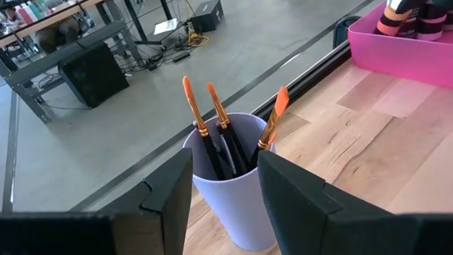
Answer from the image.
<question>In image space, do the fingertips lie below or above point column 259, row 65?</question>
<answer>below</answer>
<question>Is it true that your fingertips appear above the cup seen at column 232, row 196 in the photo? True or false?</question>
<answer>true</answer>
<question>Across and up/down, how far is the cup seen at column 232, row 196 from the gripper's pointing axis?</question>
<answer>right 1.3 centimeters, down 6.9 centimeters</answer>
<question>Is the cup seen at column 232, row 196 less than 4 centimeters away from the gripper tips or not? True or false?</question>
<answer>false</answer>
